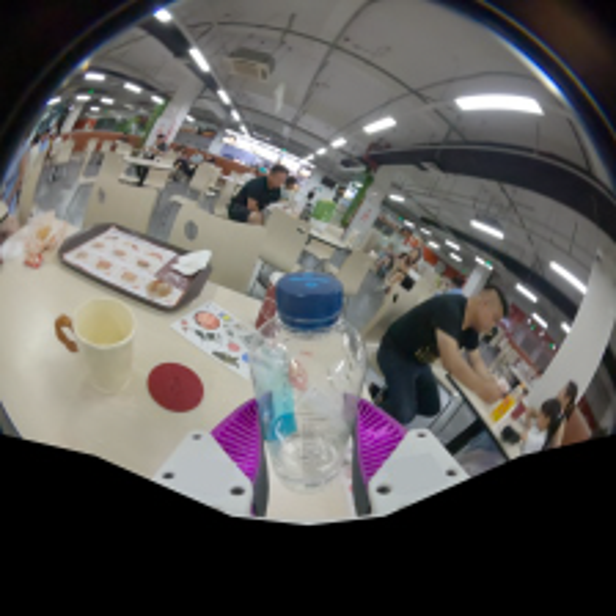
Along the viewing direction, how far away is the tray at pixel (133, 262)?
468 mm

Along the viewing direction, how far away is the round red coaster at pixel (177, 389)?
304 mm

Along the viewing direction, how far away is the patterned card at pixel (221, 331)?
469 mm

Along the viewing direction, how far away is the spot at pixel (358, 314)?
3327 mm

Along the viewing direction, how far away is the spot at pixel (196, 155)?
4646 mm

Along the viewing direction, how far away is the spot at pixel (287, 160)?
6609 mm

